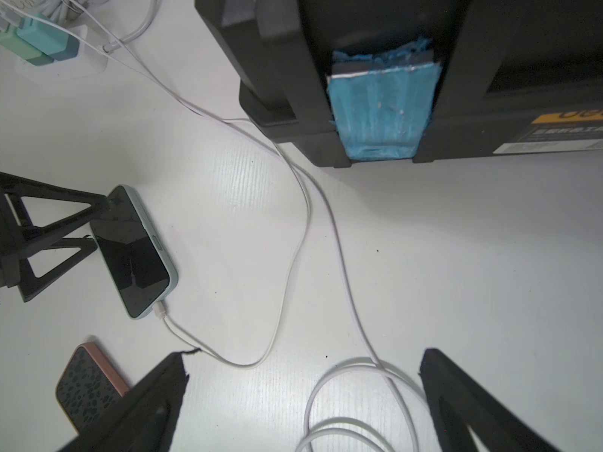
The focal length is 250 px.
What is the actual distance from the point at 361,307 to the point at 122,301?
0.912 ft

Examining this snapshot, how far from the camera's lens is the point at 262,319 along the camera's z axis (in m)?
0.255

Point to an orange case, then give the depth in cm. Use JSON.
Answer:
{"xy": [88, 387], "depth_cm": 29.5}

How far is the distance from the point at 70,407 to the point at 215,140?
34.0cm

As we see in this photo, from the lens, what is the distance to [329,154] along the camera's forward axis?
0.205 metres

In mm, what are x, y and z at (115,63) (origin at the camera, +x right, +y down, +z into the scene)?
(-283, -230, 382)

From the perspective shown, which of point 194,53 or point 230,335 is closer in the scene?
point 230,335

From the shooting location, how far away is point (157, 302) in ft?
0.956

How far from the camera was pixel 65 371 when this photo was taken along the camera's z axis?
12.21 inches

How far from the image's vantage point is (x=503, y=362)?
0.193 metres

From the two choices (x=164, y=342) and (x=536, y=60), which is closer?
(x=536, y=60)

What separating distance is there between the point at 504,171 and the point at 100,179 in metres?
0.475

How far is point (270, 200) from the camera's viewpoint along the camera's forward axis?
27.1 centimetres

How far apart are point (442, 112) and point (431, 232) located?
11.7 cm

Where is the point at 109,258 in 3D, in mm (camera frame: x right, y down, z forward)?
(-242, 38, 319)

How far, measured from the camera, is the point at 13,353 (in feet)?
1.179

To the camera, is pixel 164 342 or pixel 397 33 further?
pixel 164 342

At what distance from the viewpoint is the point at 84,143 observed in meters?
0.375
